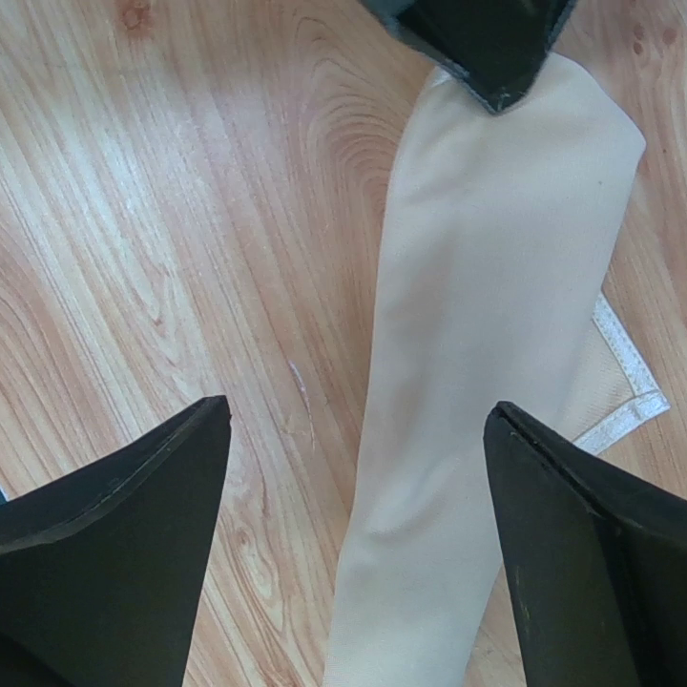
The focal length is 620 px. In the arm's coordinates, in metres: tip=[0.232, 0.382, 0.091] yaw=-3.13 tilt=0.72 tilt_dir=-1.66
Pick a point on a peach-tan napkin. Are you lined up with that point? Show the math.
Peach-tan napkin: at (485, 286)
Where the gripper would land, going straight down: (340, 355)
Gap right in the image: about 0.047 m
Gap up in the image: about 0.025 m
Image right, in the arm's axes = (cos(yaw), sin(yaw)) = (cos(-3.13), sin(-3.13)) = (-1.000, -0.012)
Image up, in the arm's axes = (-sin(yaw), cos(yaw)) = (0.012, -1.000)
Move = gap right * image right + gap up * image up = 0.047 * (-1.000, -0.012) + 0.025 * (0.012, -1.000) = (-0.047, -0.026) m
Target = tip + move = (0.232, 0.382) + (-0.047, -0.026) = (0.185, 0.356) m
Distance to move = sqrt((-0.047)^2 + (-0.026)^2) = 0.054 m
Lined up (within 0.02 m)? 0.054 >= 0.02, so no
